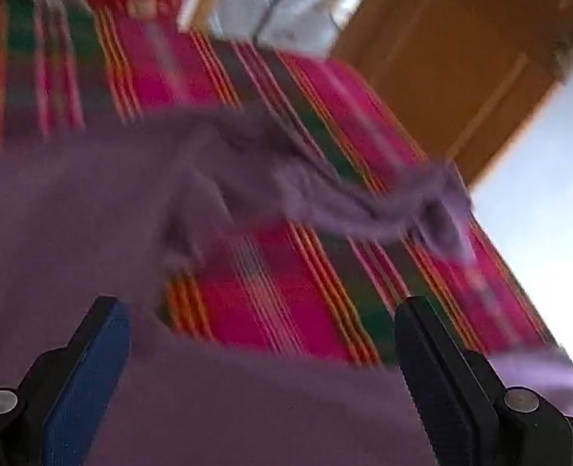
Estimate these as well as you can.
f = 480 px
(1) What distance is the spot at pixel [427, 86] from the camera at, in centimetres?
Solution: 172.8 centimetres.
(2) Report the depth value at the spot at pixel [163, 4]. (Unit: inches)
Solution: 44.8 inches.
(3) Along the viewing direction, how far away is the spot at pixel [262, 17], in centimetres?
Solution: 196.4 centimetres.
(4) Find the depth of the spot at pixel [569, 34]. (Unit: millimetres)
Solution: 1214 millimetres.
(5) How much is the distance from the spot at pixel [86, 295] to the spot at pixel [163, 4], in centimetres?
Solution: 109.6 centimetres.
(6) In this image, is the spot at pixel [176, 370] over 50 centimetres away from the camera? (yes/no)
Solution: No.
